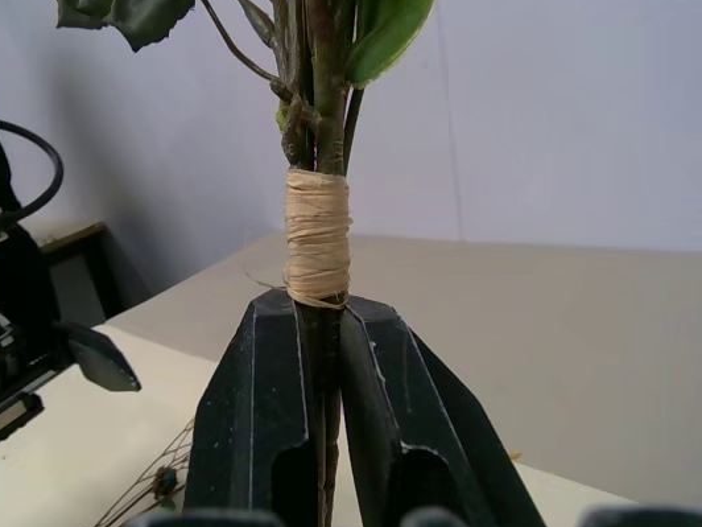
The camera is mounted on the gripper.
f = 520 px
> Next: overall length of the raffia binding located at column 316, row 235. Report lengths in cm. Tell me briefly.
Probably 2.3 cm.
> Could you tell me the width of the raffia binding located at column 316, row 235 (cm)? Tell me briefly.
Probably around 1.1 cm.
